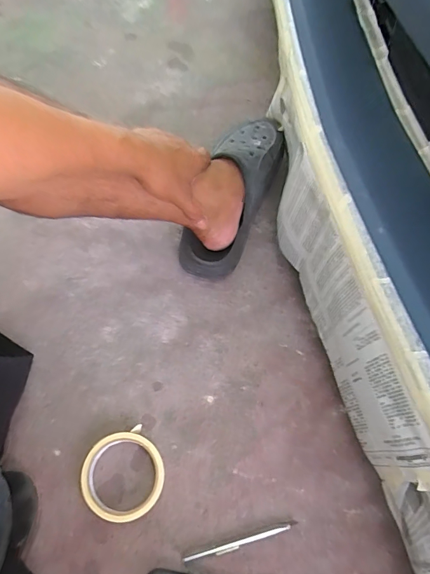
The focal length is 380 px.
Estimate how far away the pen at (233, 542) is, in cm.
43.1
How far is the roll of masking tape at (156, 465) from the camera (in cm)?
44.3
